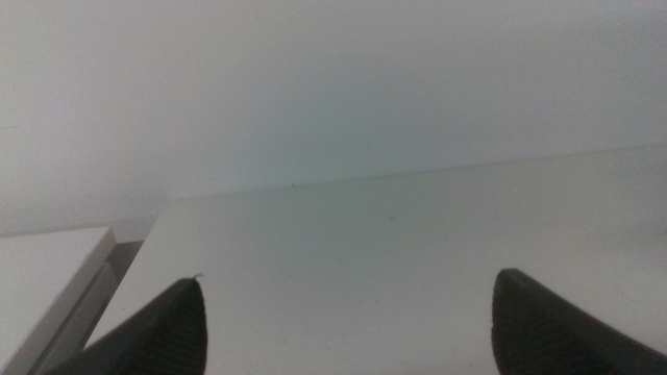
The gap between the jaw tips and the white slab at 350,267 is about 341 mm.
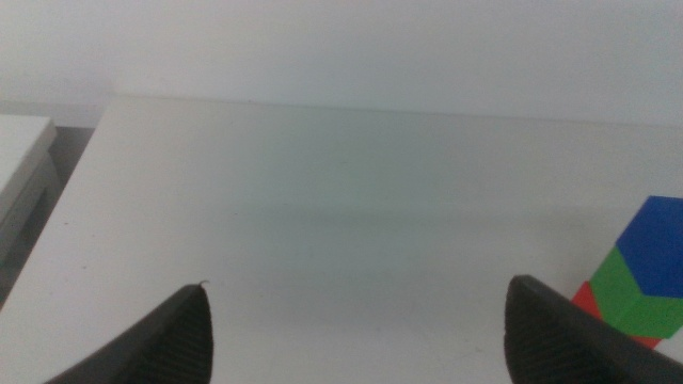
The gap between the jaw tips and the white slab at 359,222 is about 374 mm.
